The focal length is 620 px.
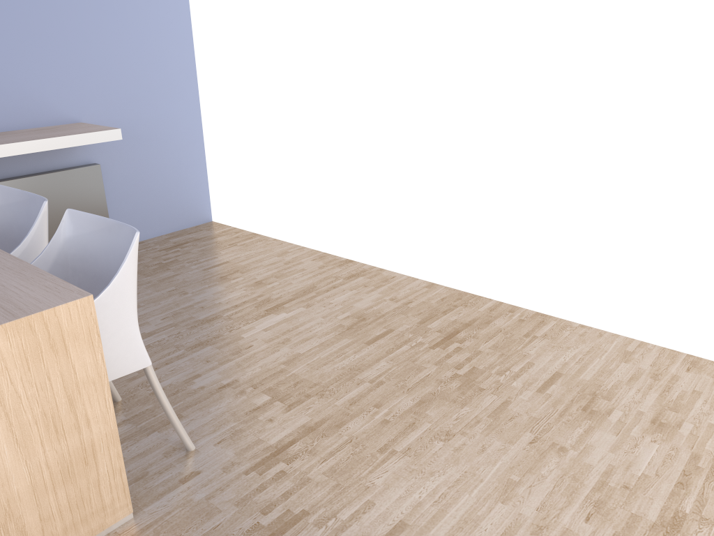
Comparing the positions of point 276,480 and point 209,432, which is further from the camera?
point 209,432

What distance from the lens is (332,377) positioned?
2553 mm

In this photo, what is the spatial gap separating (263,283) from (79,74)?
1.71m

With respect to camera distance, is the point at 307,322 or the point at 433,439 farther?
the point at 307,322

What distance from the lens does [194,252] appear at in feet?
13.2

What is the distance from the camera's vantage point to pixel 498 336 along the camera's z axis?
2868 millimetres

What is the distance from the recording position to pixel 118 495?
1.77 m

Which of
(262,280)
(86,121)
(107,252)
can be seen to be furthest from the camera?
(86,121)

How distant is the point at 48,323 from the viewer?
1503mm

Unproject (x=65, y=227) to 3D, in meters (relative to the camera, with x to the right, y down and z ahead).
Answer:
(-0.98, -0.14, 2.09)

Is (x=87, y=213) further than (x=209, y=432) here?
No

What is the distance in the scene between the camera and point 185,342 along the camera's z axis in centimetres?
287

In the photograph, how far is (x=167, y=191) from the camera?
4.36 m

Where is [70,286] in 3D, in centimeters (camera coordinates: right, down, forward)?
(-75, 5, 163)

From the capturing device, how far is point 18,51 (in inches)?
135

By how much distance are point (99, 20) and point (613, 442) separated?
11.8ft

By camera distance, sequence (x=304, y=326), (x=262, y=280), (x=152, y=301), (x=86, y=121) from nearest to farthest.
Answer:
(x=304, y=326) < (x=152, y=301) < (x=262, y=280) < (x=86, y=121)

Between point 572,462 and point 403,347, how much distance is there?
0.95 metres

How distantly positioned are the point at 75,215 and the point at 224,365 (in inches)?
36.0

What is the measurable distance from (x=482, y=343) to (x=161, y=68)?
2.83 metres

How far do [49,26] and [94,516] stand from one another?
294cm

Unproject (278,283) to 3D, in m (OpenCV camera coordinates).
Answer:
(-0.45, 0.09, 3.53)

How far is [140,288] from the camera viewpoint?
3484 millimetres
